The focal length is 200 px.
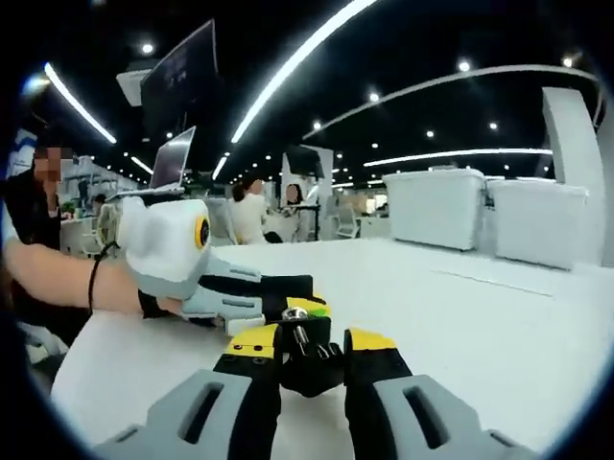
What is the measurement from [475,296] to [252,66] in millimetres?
3108

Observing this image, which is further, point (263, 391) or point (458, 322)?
point (458, 322)

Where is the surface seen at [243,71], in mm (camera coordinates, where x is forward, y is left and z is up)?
(2020, 1014, 2220)

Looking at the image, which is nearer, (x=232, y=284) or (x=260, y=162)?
(x=232, y=284)

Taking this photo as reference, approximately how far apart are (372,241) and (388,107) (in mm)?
3469

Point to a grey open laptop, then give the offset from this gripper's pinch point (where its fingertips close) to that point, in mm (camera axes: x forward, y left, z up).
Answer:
(173, 163), offset (479, 564, 317)

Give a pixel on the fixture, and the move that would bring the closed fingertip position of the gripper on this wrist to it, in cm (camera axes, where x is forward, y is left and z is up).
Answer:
[307,356], offset (-4.1, 1.6, -0.8)

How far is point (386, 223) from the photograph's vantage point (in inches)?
108.26

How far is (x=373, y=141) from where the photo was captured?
14.773 ft

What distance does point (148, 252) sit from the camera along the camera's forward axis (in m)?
0.099

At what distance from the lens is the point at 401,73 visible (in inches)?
80.52

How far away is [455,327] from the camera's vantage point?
6.31 inches

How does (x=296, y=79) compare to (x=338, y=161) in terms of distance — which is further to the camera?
(x=338, y=161)

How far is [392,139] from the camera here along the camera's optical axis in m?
4.214

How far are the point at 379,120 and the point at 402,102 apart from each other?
0.788 metres

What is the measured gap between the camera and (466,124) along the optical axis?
2770mm

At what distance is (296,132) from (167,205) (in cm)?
475.9

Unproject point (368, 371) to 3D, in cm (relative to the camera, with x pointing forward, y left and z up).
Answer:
(6.1, -2.0, -5.3)

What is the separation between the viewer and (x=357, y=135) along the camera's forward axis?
435.6cm
